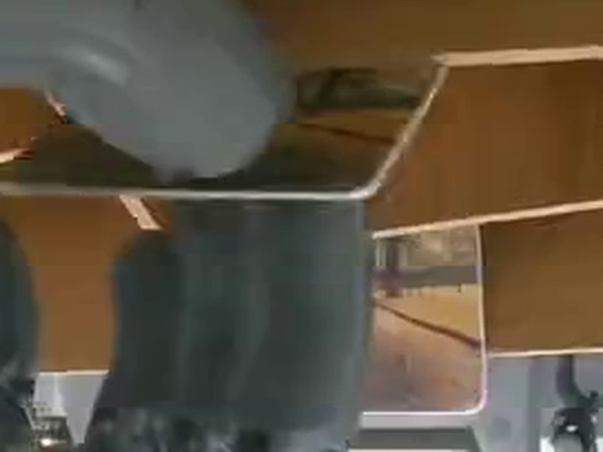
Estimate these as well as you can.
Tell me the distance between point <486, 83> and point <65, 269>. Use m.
0.108 m.

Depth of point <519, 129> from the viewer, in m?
0.160 m.

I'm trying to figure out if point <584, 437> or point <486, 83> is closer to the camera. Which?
Point <486, 83>.

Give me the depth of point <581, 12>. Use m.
0.138 m.

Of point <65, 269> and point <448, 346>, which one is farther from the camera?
Point <65, 269>.

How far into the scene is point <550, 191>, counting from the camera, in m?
0.153 m.

